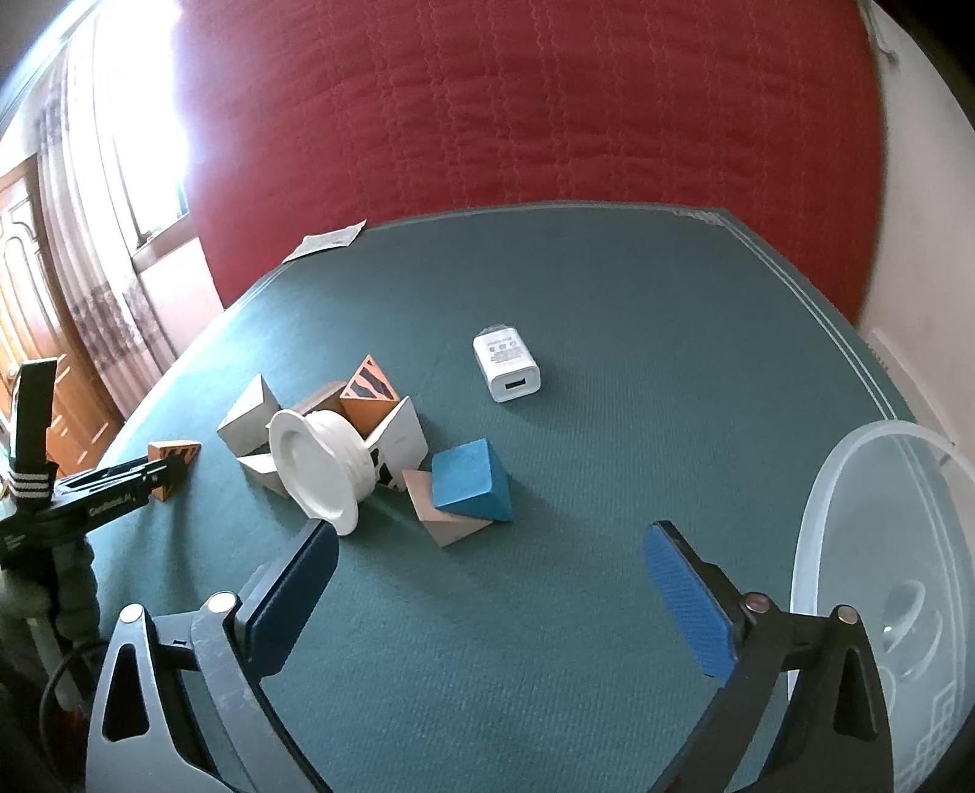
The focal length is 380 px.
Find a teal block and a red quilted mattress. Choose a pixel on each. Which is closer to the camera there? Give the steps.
Teal block: pixel (468, 474), depth ≈ 15.8 cm
Red quilted mattress: pixel (326, 114), depth ≈ 51.3 cm
Comparison: 15.8 < 51.3
Closer to the camera: teal block
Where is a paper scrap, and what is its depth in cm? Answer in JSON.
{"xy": [340, 238], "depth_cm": 56.5}
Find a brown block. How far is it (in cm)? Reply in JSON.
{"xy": [367, 400], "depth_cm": 19.3}
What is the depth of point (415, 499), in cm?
15.1
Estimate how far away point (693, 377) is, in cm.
21.2
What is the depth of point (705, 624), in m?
0.066
